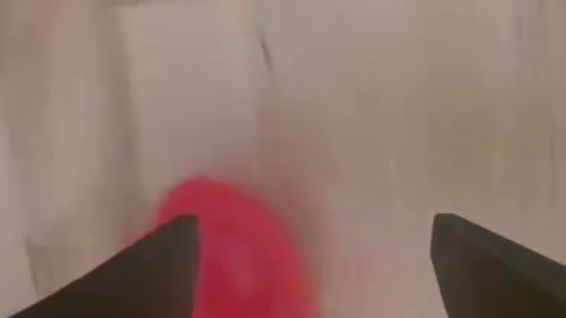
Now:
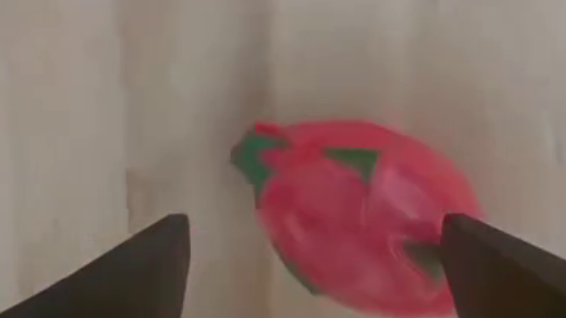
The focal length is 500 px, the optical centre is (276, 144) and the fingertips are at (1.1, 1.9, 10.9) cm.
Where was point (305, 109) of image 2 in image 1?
[171, 178]
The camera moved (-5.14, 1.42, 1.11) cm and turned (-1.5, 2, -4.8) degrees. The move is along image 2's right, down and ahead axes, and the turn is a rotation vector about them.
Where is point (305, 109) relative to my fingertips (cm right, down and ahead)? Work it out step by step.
Same point in image 1: (171, 178)
Lens distortion: small
Without the rotation = (171, 178) rotated by (1.5, -2, 4.8) degrees = (151, 155)
Disparity in x = 151 - 305 = -154 px
Pixels from centre = 151 - 276 = -125 px
Depth = (focal length * move right - pixels from centre * move ahead) / disparity = (500 * (-5.14) - (-125) * 1.11) / (-154) = (-2570 - (-138.75)) / (-154) = -2431.25 / (-154) = 15.8 cm
Right of the camera = (x - centre x) * depth / focal length = (305 - 276) * 15.8 / 500 = 0.9 cm
Down from the camera = (y - centre y) * depth / focal length = (109 - 144) * 15.8 / 500 = -1.1 cm
Offset = (right, down, depth) - fingertips = (0.9, -1.1, 15.8) - (1.1, 1.9, 10.9) = (-0.2, -3.0, 4.9) cm
Would closing now pinch that exact spot? no
